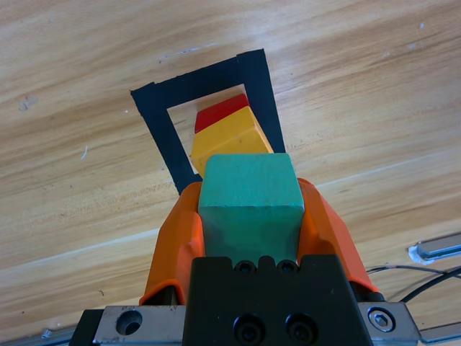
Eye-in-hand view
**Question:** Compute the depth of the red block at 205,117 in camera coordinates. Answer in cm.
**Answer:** 20.0

